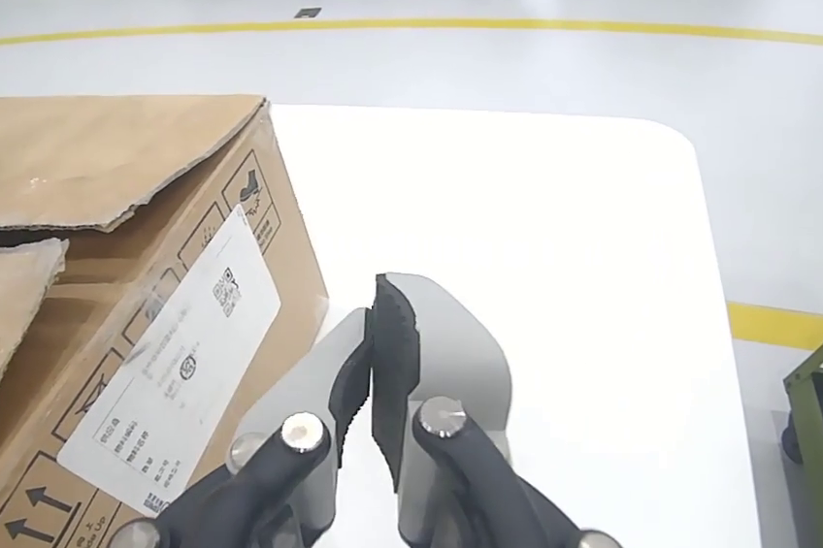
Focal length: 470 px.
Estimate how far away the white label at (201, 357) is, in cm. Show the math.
Real span ≈ 12.5 cm
Edges: (106, 491), (267, 266)
Span in the image = √((267 - 106)² + (491 - 266)²) = 277 px
Distance = focal length · real span / span in the image = 470 · 12.5 / 277 = 21.2 cm
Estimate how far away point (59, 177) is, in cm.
19.1
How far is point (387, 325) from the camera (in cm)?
11.3
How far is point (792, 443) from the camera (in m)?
0.77
